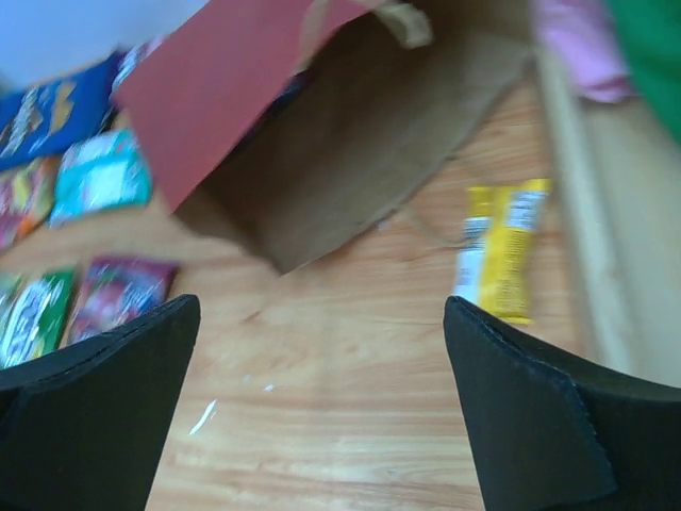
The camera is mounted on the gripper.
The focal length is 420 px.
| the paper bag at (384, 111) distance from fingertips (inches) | 13.3 |
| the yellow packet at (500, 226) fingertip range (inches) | 8.8 |
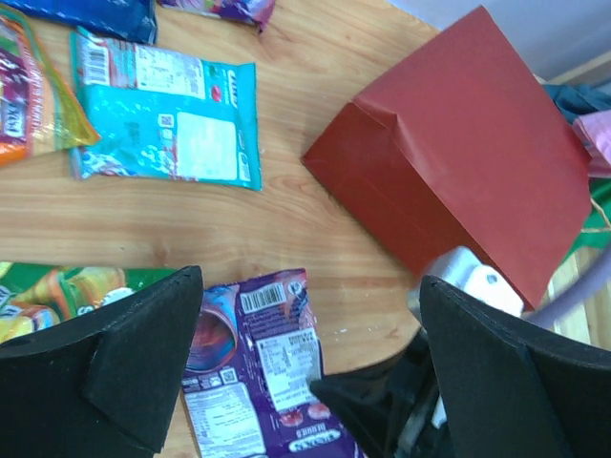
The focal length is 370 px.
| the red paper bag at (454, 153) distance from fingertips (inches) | 10.5 |
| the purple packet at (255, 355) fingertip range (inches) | 6.9 |
